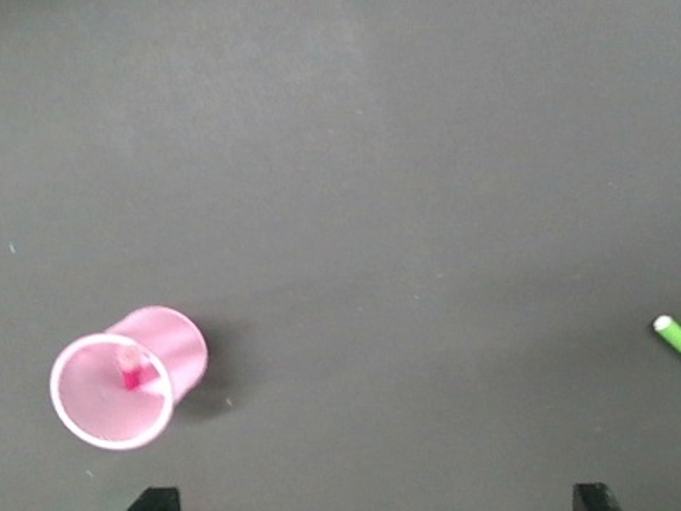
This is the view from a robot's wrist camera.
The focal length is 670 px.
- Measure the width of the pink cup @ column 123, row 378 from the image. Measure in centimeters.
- Around 8.5 centimeters across.
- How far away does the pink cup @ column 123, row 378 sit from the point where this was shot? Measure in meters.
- 0.563 meters or so.
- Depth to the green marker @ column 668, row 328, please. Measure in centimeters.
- The camera is 57.3 centimeters from the green marker @ column 668, row 328.
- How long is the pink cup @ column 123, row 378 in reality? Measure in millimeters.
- It's about 122 millimeters long.
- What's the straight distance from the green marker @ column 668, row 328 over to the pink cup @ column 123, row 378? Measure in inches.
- I'd say 18.3 inches.
